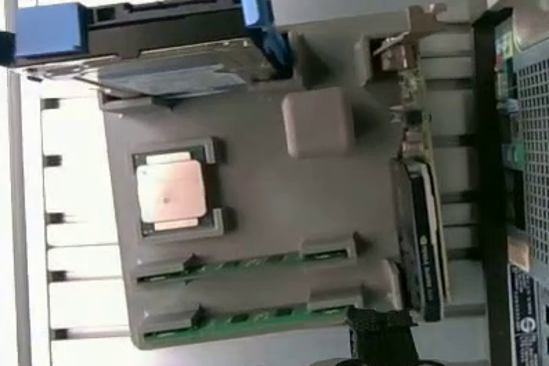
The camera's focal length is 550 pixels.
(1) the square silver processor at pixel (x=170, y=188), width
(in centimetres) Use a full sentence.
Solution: The breadth of the square silver processor at pixel (x=170, y=188) is about 4.3 cm.
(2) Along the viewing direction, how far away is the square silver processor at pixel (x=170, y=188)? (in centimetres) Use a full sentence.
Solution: The distance from the camera to the square silver processor at pixel (x=170, y=188) is 35.5 cm.
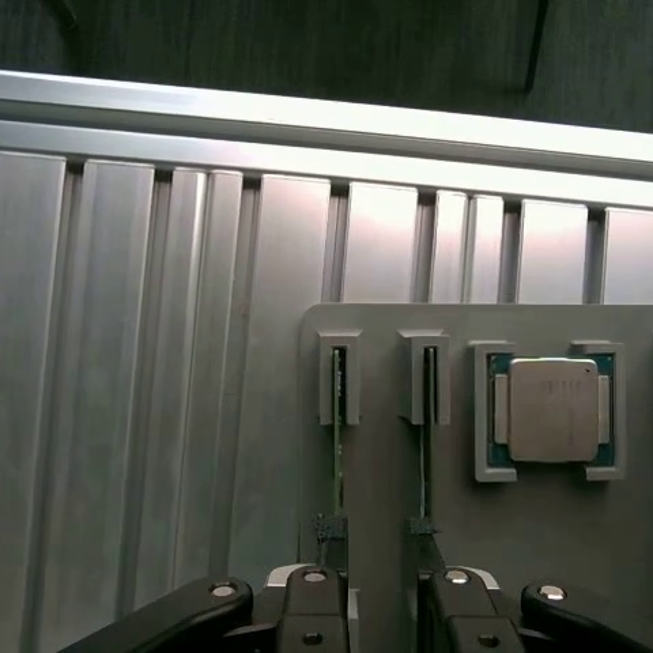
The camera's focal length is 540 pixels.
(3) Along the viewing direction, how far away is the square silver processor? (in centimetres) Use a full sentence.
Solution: The distance from the camera to the square silver processor is 22.2 cm.
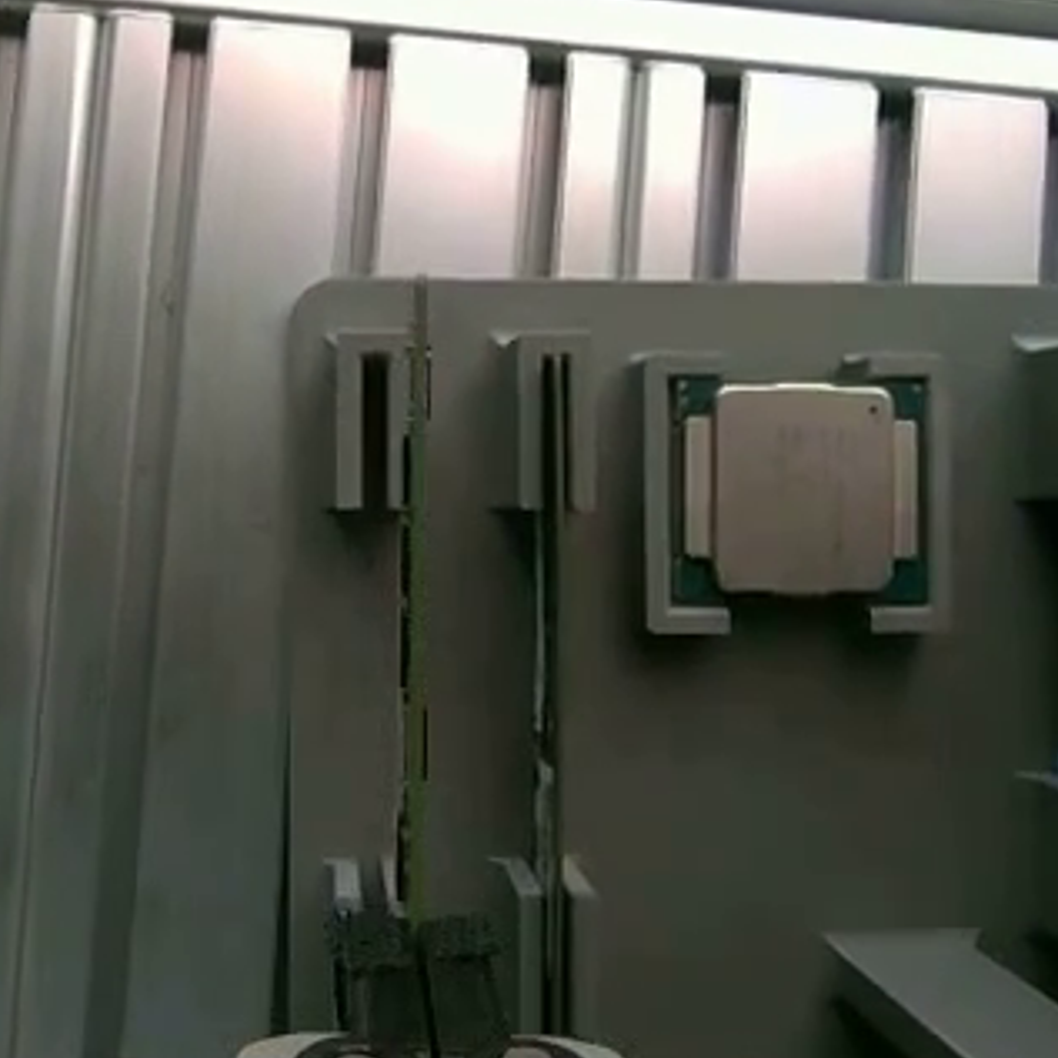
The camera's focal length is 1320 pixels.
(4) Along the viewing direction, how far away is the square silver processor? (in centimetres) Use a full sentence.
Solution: The distance from the camera to the square silver processor is 27.0 cm.
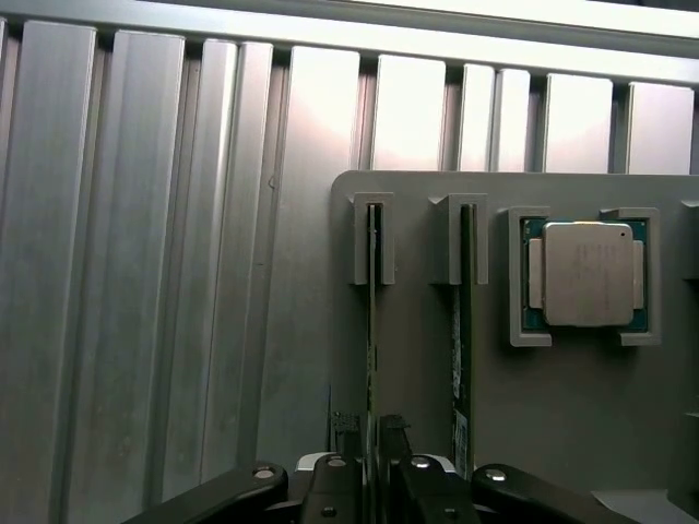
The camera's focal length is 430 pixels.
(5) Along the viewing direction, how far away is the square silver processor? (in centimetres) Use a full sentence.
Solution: The distance from the camera to the square silver processor is 17.5 cm.
